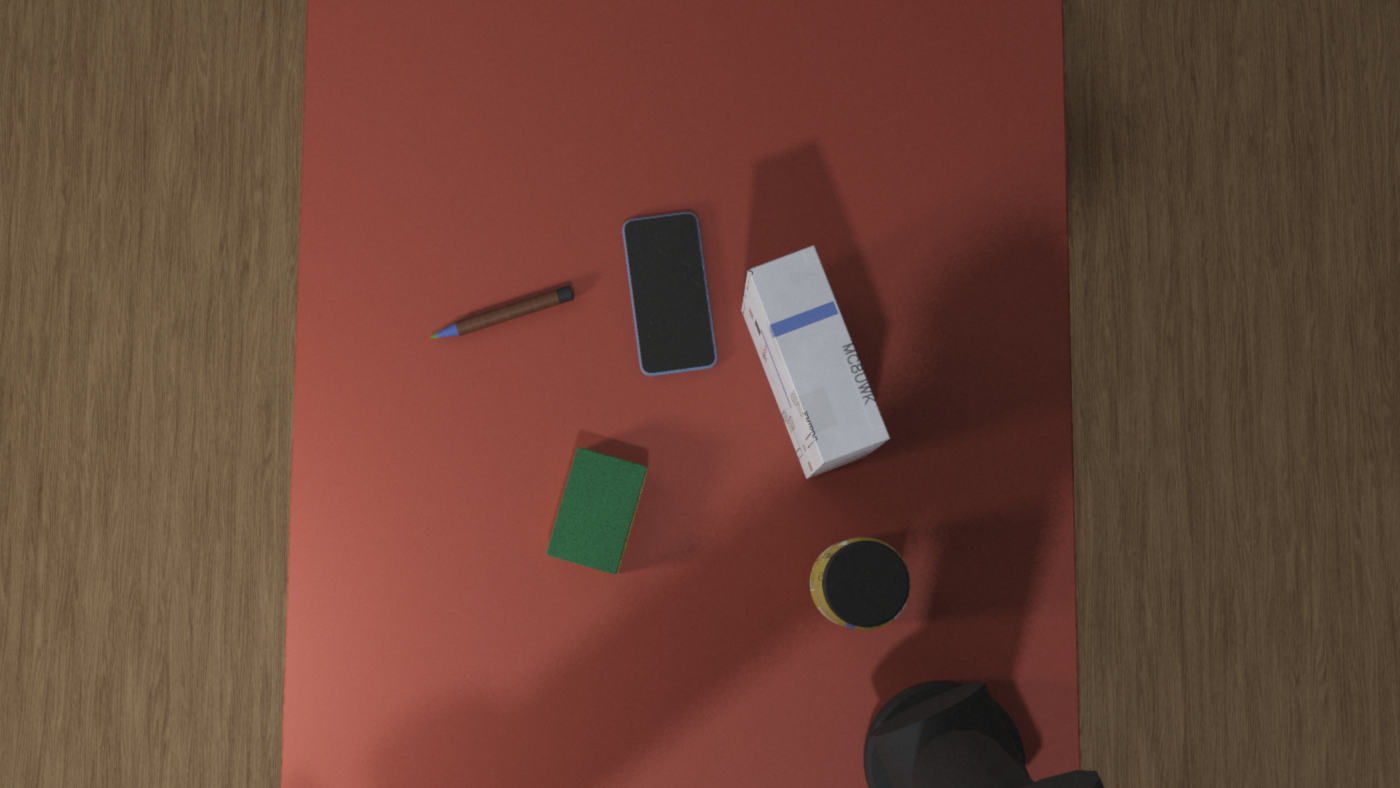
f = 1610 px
As the crow flies, the box at (811,363) to the sponge at (597,511) is 0.27 meters.
By my estimate, the sponge at (597,511) is 1.42 meters from the camera.
The camera sees the phone at (669,294) at a depth of 1.47 meters.
The surface at (645,345) lies at roughly 1.46 meters from the camera.
Relative to the camera, the marker at (507,312) sits at a depth of 1.46 meters.
The distance between the lens and the surface at (354,503) is 1.46 meters.
Going straight from the marker at (507,312) to the phone at (669,294) covers 0.15 meters.
The camera is separated from the box at (811,363) by 1.27 meters.
